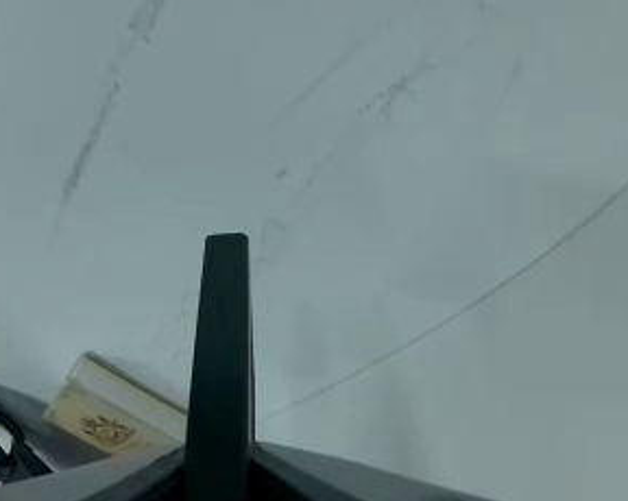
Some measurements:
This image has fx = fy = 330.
> For the spot at [271, 94] and the spot at [88, 319], which is farther from the camera?
spot at [88, 319]
> How far does the spot at [511, 436] lie from the point of view of this shot (centimetres)? No need to be exact. Just the number.
30
> Which has more distance from the camera: the spot at [397, 49] or the spot at [118, 419]?
spot at [118, 419]
> What's the distance to the spot at [240, 20] from the camera position (centimetres)? No need to be exact. Just the number.
16
> Is the camera more than 40 centimeters away from the spot at [380, 20]?
no
> Taking depth into account, what's the distance between the spot at [397, 49] and the spot at [88, 319] (centimetres)? No need to be exact. Just the number.
34
> How far would I have to move to get from the spot at [271, 94] to the spot at [240, 20] in a straight line (centimetres)? No need to be exact. Just the number.
4
